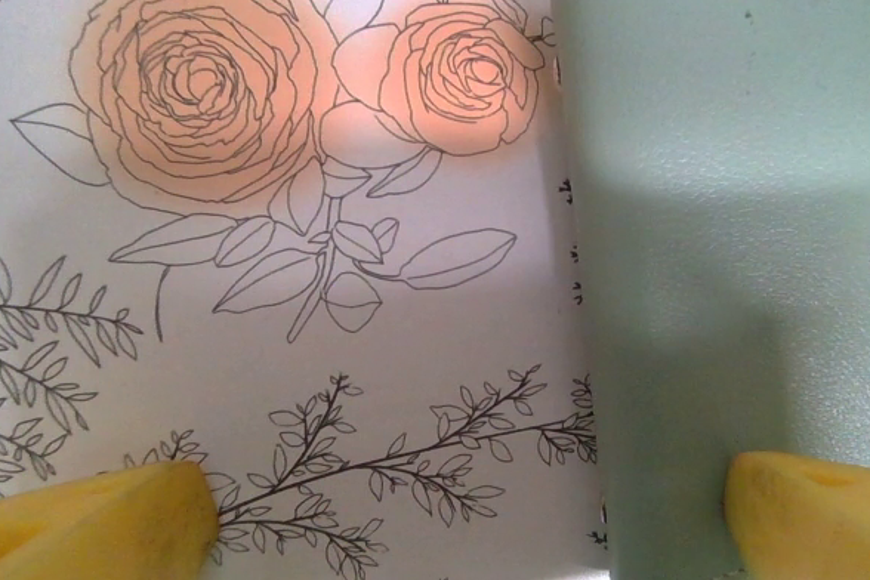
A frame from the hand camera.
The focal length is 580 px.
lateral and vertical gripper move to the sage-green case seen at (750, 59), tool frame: Right 38 mm, up 62 mm.
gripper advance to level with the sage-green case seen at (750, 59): 18 mm.
